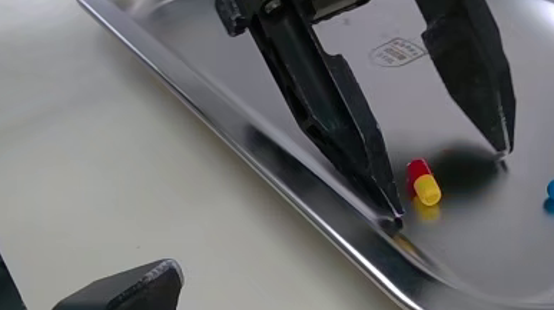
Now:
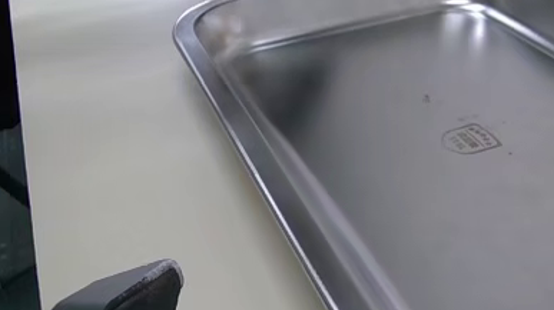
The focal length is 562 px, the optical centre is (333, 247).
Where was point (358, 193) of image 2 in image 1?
hidden
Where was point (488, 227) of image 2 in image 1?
[435, 128]
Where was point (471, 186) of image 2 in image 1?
[410, 94]
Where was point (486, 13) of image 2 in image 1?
out of view
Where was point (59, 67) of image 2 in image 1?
out of view
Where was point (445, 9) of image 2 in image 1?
out of view
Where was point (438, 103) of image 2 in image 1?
[360, 24]
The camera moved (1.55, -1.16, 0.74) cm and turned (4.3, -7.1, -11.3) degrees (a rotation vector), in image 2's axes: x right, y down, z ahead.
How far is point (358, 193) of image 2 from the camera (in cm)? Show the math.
Same point in image 1: hidden, so can't triangulate
Estimated depth: about 21.8 cm
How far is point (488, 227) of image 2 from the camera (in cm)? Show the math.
Same point in image 1: (435, 128)
Lens distortion: small
Without the rotation = (435, 128) rotated by (-4.3, 7.1, 11.3) degrees = (525, 198)
Disparity in x = 525 - 488 = 37 px
Pixels from centre = 525 - 333 = 192 px
Depth = (focal length * move right - pixels from centre * move ahead) / disparity = (562 * 1.55 - 192 * 0.74) / 37 = (871.1 - 142.08) / 37 = 729.02 / 37 = 19.7 cm
